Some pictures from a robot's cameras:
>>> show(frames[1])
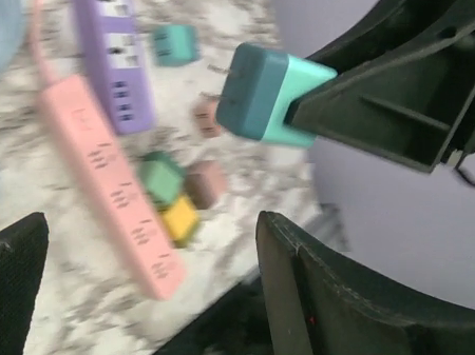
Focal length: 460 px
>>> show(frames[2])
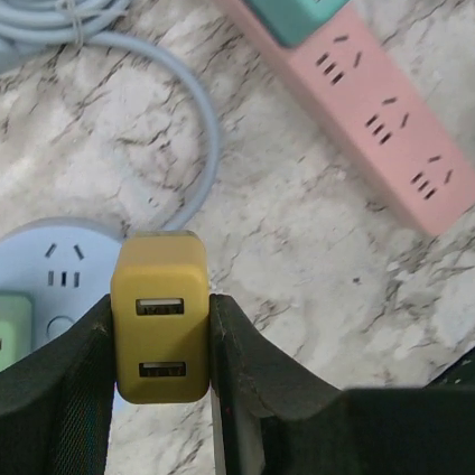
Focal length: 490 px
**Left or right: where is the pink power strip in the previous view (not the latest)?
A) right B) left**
B

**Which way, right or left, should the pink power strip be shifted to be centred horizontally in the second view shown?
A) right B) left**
B

